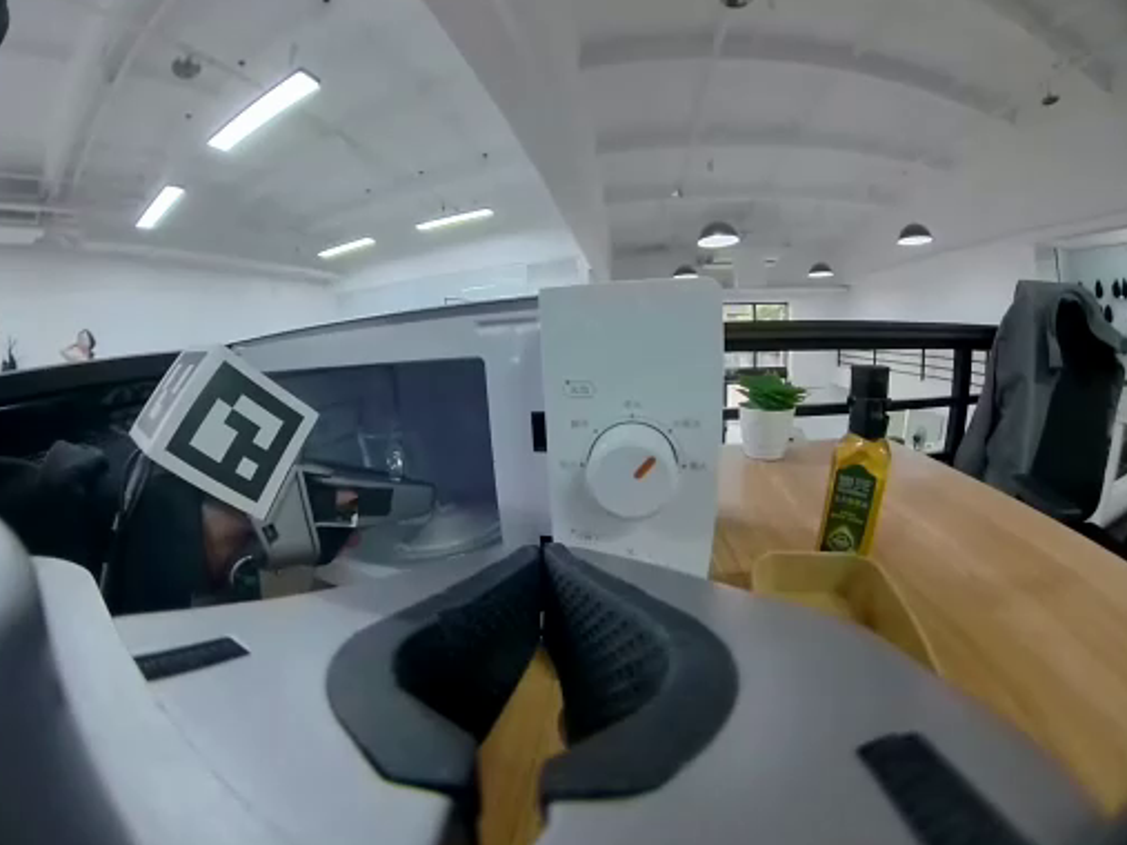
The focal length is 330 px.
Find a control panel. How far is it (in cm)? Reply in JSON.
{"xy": [627, 439], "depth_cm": 13.8}
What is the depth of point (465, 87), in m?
2.878
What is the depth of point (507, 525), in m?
0.210
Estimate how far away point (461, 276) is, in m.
6.134
